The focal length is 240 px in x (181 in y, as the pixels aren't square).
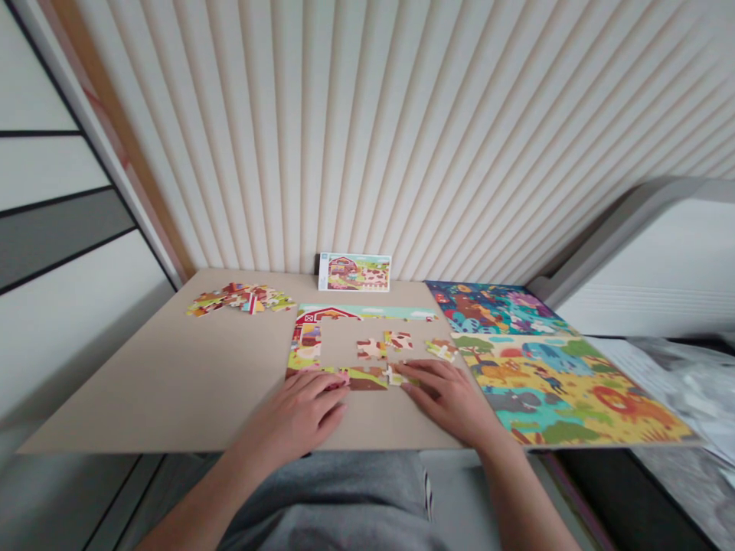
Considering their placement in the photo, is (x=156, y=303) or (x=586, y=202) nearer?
(x=156, y=303)

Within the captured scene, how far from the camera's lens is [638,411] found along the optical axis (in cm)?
42.1

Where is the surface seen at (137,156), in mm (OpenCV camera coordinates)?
(-390, -268, 369)

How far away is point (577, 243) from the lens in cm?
60.8

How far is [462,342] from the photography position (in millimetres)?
486

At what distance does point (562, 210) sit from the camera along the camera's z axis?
54.9 centimetres

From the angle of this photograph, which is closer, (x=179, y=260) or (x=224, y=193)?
(x=224, y=193)

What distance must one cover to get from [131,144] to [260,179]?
207 mm

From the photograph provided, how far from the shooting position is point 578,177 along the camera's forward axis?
497 millimetres

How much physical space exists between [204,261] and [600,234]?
0.908m

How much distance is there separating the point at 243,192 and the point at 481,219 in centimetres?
50.0

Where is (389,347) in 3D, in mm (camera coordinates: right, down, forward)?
(39, 177, 443)

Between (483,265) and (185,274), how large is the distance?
773 millimetres

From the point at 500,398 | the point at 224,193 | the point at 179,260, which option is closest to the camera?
the point at 500,398

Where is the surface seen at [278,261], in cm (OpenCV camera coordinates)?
(-22.4, -4.6, 57.7)

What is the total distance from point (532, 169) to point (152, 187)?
0.717 meters

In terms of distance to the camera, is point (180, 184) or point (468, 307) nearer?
point (180, 184)

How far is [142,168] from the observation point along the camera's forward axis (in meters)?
0.386

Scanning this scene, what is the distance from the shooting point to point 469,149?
0.442 meters

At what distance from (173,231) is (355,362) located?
0.525m

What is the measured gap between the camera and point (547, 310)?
640 mm

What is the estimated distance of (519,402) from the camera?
0.391m

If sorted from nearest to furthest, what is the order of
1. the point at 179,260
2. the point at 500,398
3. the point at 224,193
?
the point at 500,398 < the point at 224,193 < the point at 179,260
